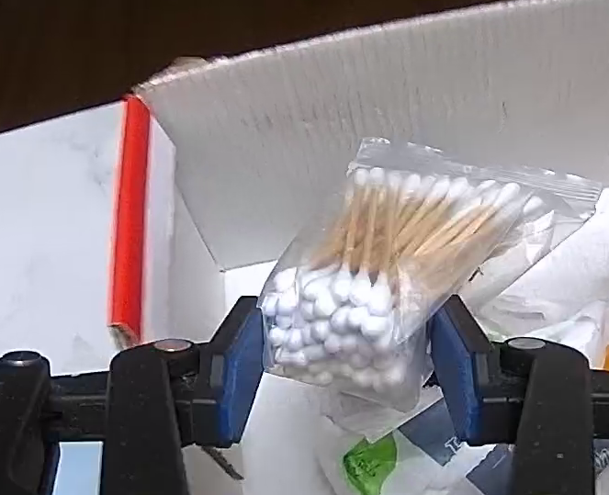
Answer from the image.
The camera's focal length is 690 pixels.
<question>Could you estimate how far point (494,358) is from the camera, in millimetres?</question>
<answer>Point (494,358) has a depth from the camera of 112mm.</answer>
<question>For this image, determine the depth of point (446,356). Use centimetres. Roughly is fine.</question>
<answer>Point (446,356) is at a depth of 13cm.</answer>
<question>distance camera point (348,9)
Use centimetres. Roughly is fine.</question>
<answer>Point (348,9) appears at a camera distance of 160cm.</answer>
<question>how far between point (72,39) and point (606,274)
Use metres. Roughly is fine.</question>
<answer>The segment joining point (72,39) and point (606,274) has a length of 1.79m.</answer>
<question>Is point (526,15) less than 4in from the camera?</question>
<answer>nope</answer>
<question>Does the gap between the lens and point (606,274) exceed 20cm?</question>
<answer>yep</answer>
